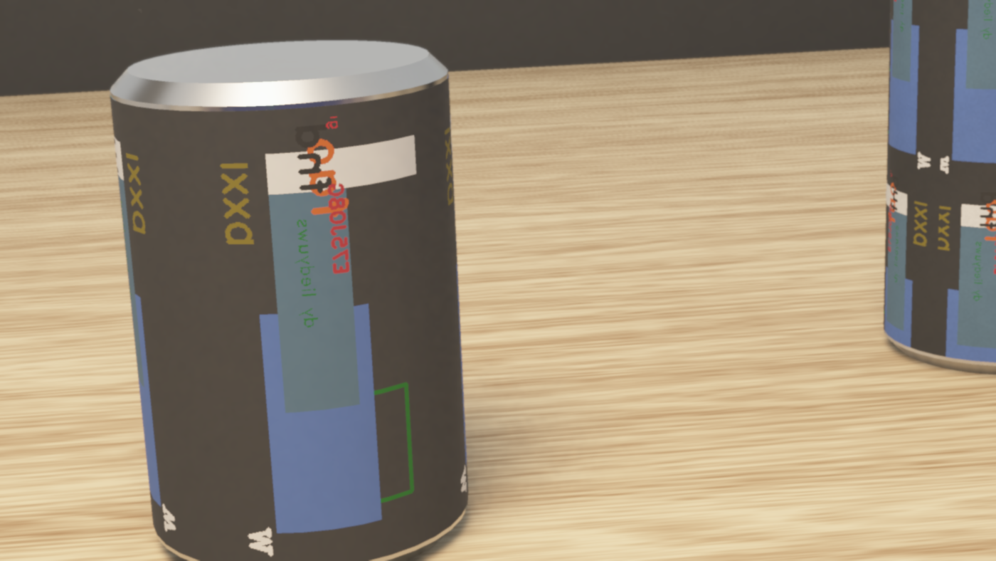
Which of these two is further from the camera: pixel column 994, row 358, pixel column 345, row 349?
Pixel column 994, row 358.
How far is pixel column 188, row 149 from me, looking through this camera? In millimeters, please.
341 mm.
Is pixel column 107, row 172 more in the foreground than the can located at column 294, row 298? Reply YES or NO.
NO.
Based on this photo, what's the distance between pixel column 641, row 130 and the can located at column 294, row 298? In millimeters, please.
552 mm.
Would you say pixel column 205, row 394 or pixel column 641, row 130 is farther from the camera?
Pixel column 641, row 130.
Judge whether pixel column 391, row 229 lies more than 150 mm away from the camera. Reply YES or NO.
YES.
